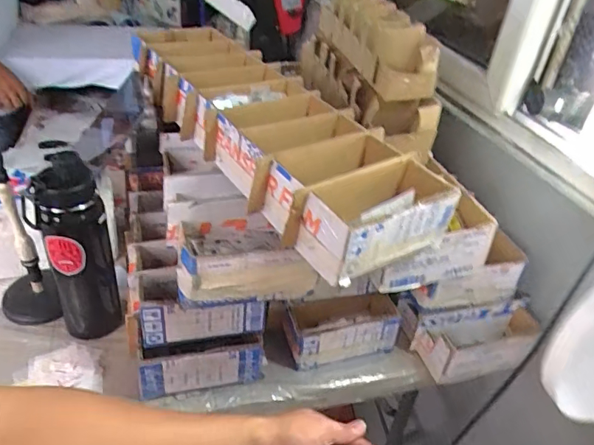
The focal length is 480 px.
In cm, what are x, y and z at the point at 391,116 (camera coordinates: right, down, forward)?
(14.0, -15.8, 71.7)

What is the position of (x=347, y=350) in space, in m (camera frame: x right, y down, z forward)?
(0.074, 0.188, 0.709)

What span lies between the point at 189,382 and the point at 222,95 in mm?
414

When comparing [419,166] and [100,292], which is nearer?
[419,166]

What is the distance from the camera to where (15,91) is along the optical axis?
1.264 m

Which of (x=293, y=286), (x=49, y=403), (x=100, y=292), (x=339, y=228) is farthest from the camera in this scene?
(x=100, y=292)

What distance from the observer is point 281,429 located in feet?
1.541

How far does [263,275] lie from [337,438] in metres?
0.188

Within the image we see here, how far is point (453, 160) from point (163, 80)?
596mm

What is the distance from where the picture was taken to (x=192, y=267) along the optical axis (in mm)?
523

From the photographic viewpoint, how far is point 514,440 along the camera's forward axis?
0.728 meters

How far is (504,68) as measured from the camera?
2.639ft

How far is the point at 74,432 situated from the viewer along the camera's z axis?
1.121ft

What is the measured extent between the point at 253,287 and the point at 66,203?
24.7cm

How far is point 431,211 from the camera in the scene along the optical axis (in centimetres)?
51.4

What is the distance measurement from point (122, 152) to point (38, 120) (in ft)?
1.528

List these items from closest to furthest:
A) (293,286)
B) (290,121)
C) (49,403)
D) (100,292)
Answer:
(49,403), (293,286), (290,121), (100,292)

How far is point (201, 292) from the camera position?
0.548 meters

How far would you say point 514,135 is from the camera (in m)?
0.856

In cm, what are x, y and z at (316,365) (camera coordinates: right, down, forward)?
(2.9, 21.0, 70.7)

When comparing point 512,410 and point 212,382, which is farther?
point 512,410

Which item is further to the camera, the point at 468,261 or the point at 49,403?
the point at 468,261

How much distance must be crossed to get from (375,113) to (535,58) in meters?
0.304
